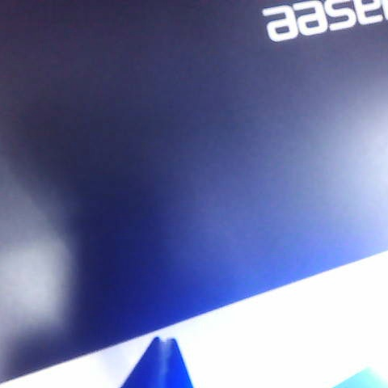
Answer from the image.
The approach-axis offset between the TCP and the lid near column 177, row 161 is 1.9 centimeters.
